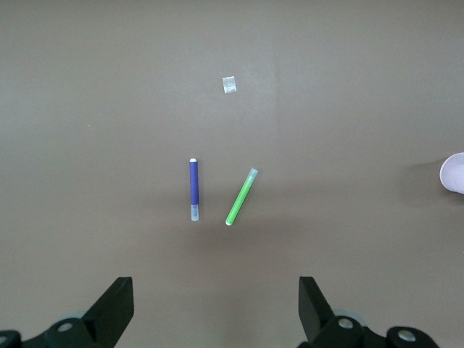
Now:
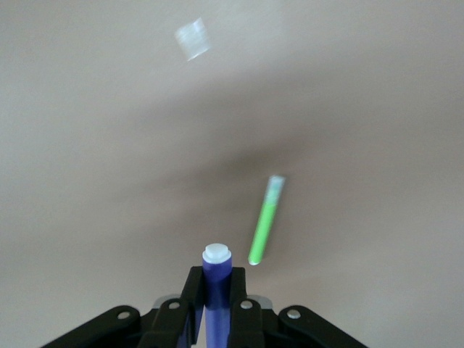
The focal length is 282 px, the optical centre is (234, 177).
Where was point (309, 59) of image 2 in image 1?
[285, 108]
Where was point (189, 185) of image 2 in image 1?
[204, 161]
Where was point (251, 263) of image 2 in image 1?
[226, 223]
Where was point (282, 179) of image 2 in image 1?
[257, 171]
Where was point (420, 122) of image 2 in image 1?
[339, 157]
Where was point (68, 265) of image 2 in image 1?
[109, 196]
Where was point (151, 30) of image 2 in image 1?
[211, 74]
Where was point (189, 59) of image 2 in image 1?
[226, 92]
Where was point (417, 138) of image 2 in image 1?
[337, 166]
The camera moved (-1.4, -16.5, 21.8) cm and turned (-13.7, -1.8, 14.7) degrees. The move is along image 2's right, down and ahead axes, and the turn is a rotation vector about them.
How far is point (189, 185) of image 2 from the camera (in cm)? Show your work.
Same point in image 1: (204, 161)
Lens distortion: small
With the camera's turn undone = (204, 161) rotated by (13.7, 1.8, -14.7) degrees = (200, 99)
Disparity in y = 99 - 185 = -86 px
Pixels from centre = 99 - 177 = -78 px
Depth = (focal length · move down - pixels from centre · move ahead) / disparity = (282 · (-16.5) - (-78) · 21.8) / (-86) = (-4653 - (-1700.4)) / (-86) = -2952.6 / (-86) = 34.3 cm
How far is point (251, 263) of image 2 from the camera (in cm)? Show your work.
Same point in image 1: (226, 223)
Lens distortion: small
With the camera's turn undone = (226, 223) rotated by (13.7, 1.8, -14.7) degrees = (238, 155)
Disparity in y = 155 - 263 = -108 px
Pixels from centre = 155 - 177 = -22 px
Depth = (focal length · move down - pixels from centre · move ahead) / disparity = (282 · (-16.5) - (-22) · 21.8) / (-108) = (-4653 - (-479.6)) / (-108) = -4173.4 / (-108) = 38.6 cm
